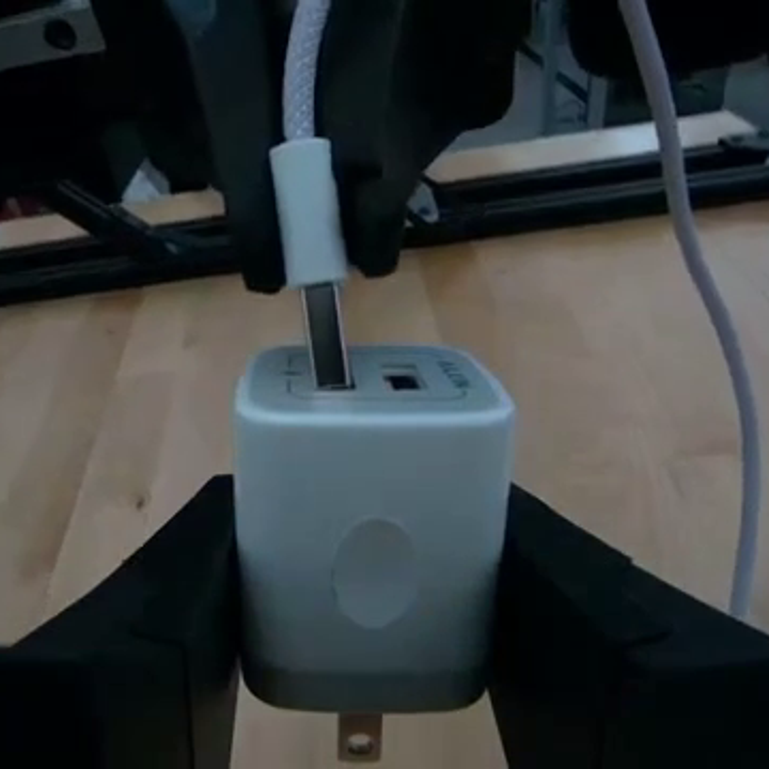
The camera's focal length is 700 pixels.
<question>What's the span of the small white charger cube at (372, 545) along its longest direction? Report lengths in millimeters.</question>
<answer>45 millimeters</answer>
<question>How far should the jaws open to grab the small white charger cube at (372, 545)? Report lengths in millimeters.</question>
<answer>31 millimeters</answer>
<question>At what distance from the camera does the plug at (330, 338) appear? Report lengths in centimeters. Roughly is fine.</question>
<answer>9 centimeters</answer>
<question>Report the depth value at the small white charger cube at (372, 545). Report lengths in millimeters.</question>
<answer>79 millimeters</answer>
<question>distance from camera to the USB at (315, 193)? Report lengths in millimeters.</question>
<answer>83 millimeters</answer>
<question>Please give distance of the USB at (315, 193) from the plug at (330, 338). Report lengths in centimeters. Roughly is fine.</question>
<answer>2 centimeters</answer>
